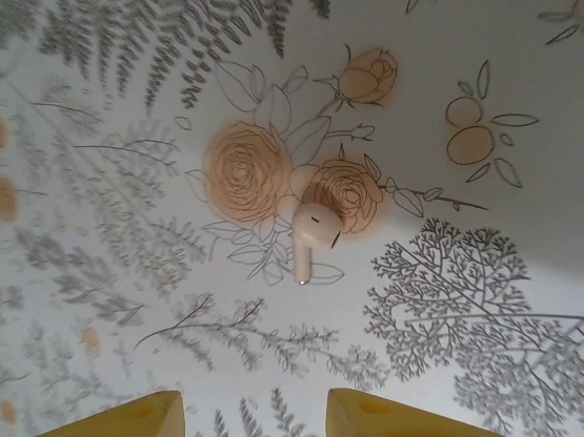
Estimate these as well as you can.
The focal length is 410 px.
<question>Along the gripper's pointing direction, would the small white earbud near <311, 236> lie beyond a 8 cm advance?
[A] No [B] Yes</question>
<answer>[A]</answer>
